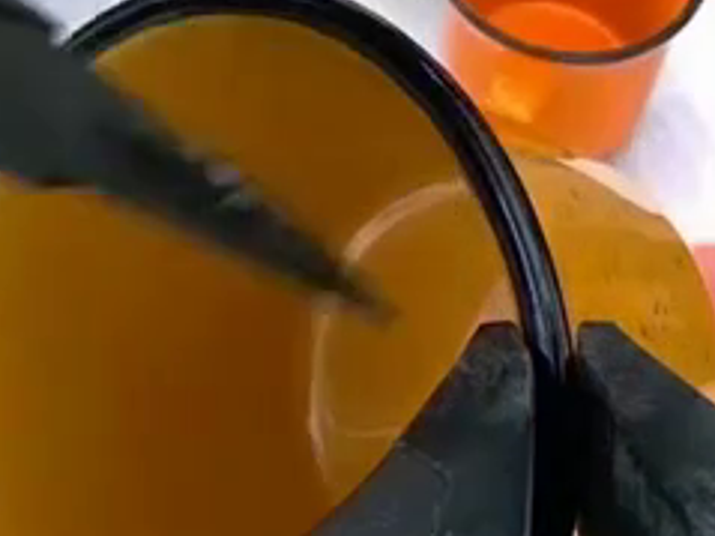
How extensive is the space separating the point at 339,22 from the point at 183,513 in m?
0.087

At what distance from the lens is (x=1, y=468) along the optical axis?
153mm

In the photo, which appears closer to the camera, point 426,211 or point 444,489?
point 444,489

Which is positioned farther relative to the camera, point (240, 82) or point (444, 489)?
point (240, 82)

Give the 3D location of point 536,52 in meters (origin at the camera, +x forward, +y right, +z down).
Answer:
(0.378, 0.072, -0.086)

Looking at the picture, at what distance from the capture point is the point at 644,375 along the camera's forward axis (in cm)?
8.9

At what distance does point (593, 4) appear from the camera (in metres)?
0.459

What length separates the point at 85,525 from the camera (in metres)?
0.157

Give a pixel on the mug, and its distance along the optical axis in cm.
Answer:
[142,372], 16.6 cm

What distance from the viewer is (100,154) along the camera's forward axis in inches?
3.74

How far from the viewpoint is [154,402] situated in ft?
0.545

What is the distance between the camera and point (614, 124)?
419 mm

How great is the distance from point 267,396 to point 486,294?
0.147ft

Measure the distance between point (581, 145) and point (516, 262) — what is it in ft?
1.121

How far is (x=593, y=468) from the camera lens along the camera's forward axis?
0.087 metres

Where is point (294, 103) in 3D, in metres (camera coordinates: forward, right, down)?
(0.142, -0.009, -0.024)

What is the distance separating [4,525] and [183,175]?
7.7 centimetres
